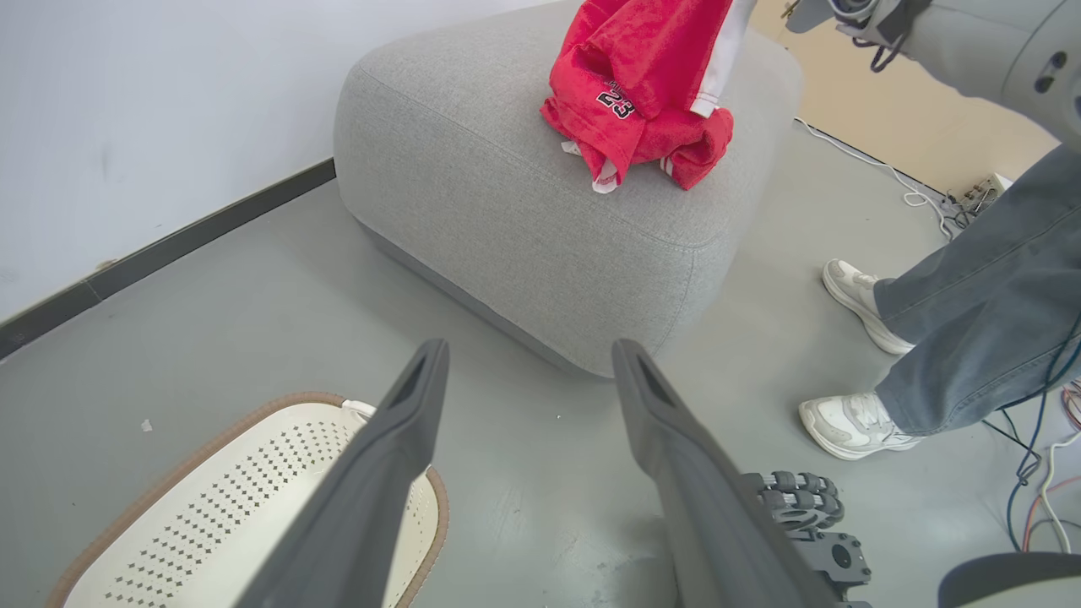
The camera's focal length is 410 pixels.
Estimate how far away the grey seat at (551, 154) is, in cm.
51.3
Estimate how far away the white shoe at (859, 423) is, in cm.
70.3
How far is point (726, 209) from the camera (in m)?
0.475
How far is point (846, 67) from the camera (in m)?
1.526
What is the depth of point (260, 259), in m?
0.690
